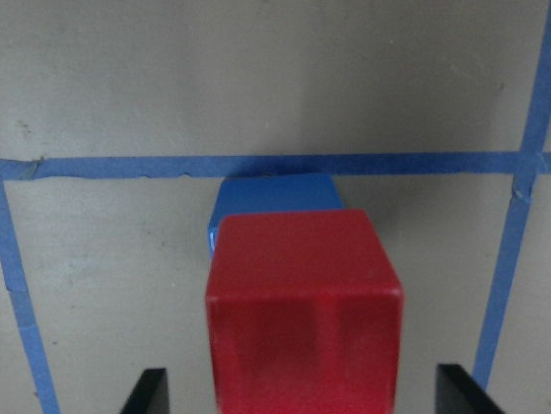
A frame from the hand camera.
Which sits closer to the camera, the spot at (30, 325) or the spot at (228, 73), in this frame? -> spot at (228, 73)
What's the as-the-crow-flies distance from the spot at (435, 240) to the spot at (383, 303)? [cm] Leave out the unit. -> 11.4
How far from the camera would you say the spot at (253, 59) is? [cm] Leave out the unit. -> 18.4
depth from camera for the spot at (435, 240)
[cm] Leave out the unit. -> 21.7
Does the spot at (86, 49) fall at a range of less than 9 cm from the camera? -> no
